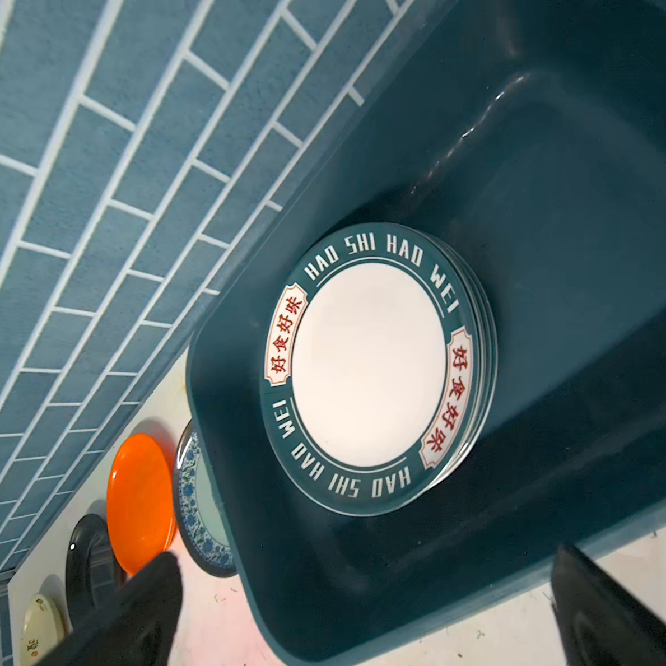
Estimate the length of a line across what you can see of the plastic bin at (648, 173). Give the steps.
Physical size ≈ 25.6 cm
Edges: (420, 37), (647, 533)
Apparent size = sqrt((647 - 420)^2 + (533 - 37)^2) = 545 px
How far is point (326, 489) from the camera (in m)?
0.260
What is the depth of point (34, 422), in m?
0.471
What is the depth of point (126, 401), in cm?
52.9
